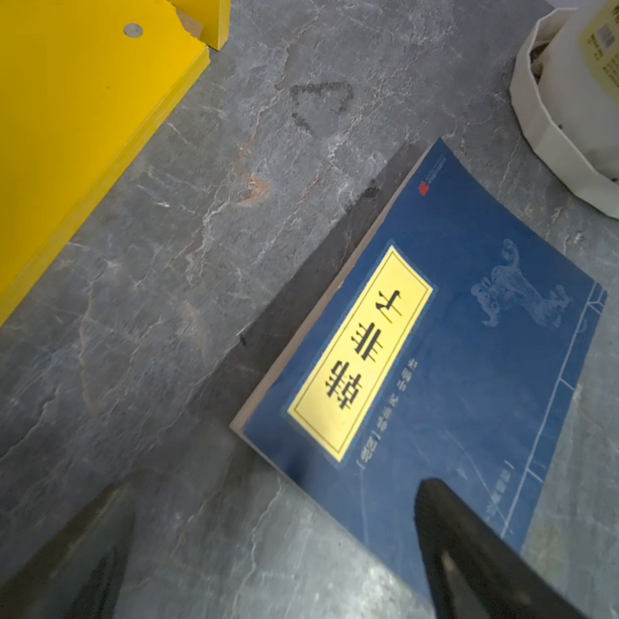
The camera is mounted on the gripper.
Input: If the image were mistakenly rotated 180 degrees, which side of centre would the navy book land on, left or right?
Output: left
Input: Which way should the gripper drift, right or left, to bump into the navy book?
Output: right
